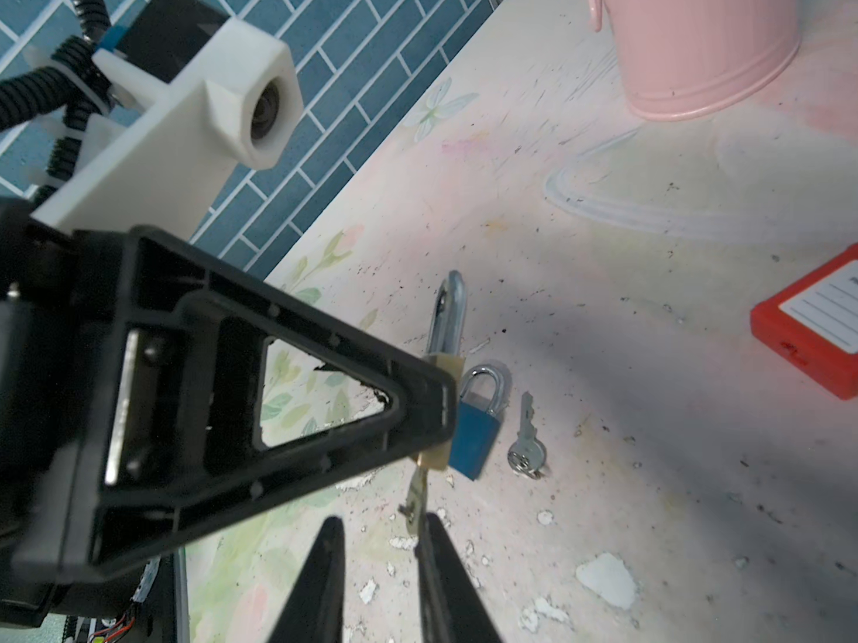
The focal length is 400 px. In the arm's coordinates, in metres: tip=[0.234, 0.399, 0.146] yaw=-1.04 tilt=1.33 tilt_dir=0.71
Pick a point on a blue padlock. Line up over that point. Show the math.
Blue padlock: at (476, 425)
Where the gripper would land: (554, 625)
Error right in the picture ≈ -0.011 m
Error up in the picture ≈ 0.086 m
Picture right, in the arm's axes = (cos(yaw), sin(yaw)) = (cos(-1.04), sin(-1.04)) = (0.506, -0.862)
Picture up, in the arm's axes = (-sin(yaw), cos(yaw)) = (0.862, 0.506)
Move = error right * picture right + error up * picture up = -0.011 * (0.506, -0.862) + 0.086 * (0.862, 0.506) = (0.069, 0.053) m
New position = tip + move = (0.234, 0.399) + (0.069, 0.053) = (0.303, 0.452) m
Distance to move = sqrt(0.069^2 + 0.053^2) = 0.087 m
Lined up before moving (within 0.02 m)? 0.087 >= 0.02, so no
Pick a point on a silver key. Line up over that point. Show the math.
Silver key: at (527, 451)
Where the gripper would land: (554, 625)
Error right in the picture ≈ 0.010 m, ignoring height (the point only appears left of the landing spot because of the viewpoint)
Error up in the picture ≈ 0.069 m
Picture right, in the arm's axes = (cos(yaw), sin(yaw)) = (cos(-1.04), sin(-1.04)) = (0.506, -0.862)
Picture up, in the arm's axes = (-sin(yaw), cos(yaw)) = (0.862, 0.506)
Move = error right * picture right + error up * picture up = 0.010 * (0.506, -0.862) + 0.069 * (0.862, 0.506) = (0.065, 0.026) m
New position = tip + move = (0.234, 0.399) + (0.065, 0.026) = (0.299, 0.425) m
Distance to move = sqrt(0.065^2 + 0.026^2) = 0.070 m
Lined up before moving (within 0.02 m)? 0.070 >= 0.02, so no
